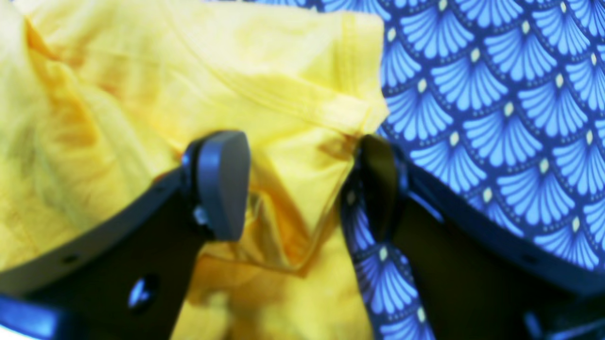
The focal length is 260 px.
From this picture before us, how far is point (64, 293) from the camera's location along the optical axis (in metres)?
0.046

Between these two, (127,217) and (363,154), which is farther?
(363,154)

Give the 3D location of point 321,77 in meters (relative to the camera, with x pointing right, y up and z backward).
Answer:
(0.007, 0.035, -0.098)

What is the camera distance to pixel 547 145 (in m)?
0.117

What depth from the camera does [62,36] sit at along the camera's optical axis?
10.9 cm

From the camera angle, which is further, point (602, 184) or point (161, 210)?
point (602, 184)

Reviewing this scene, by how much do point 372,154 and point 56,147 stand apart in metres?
0.119

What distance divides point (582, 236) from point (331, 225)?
0.379ft

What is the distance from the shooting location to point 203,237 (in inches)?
3.42

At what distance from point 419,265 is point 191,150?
0.076 m

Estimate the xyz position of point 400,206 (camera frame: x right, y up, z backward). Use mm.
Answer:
(30, -11, -79)

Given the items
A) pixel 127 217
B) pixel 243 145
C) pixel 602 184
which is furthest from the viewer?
pixel 602 184

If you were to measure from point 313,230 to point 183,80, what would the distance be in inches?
2.95

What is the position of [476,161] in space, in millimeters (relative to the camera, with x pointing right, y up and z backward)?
(79, 4, -117)

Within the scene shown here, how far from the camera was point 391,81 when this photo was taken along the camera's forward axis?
0.121 m

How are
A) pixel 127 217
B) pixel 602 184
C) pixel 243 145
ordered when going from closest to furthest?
pixel 127 217 → pixel 243 145 → pixel 602 184

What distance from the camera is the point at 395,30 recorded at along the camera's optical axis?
0.400 ft

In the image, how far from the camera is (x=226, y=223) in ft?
0.269

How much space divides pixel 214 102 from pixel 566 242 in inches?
6.42

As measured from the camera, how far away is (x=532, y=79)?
4.64 inches

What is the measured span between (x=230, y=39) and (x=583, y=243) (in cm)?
17.9

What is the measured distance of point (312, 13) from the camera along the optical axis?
0.343 ft

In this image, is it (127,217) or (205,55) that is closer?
(127,217)
